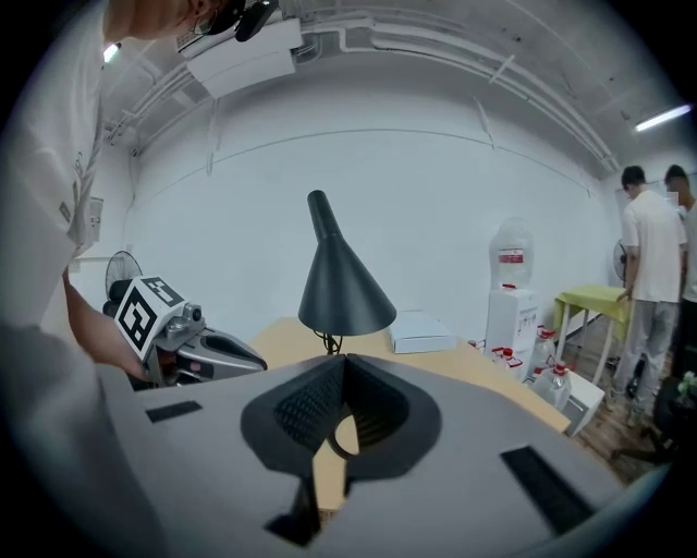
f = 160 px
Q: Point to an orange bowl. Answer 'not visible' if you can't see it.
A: not visible
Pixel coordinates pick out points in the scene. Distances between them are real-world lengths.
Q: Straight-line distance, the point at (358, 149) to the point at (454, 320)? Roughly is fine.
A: 148 cm
